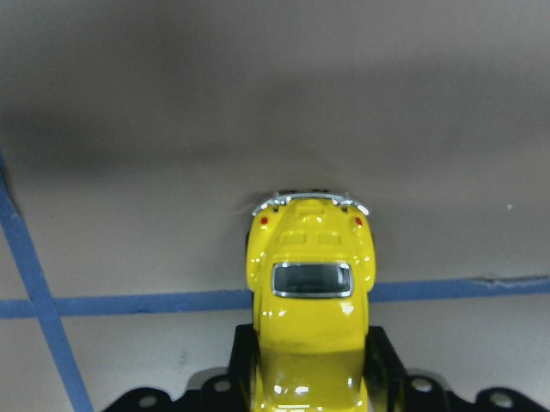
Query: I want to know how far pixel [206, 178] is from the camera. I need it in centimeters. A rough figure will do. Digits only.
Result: 15
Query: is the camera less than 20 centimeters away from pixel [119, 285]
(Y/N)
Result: Y.
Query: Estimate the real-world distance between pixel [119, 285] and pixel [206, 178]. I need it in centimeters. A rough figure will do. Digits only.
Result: 6
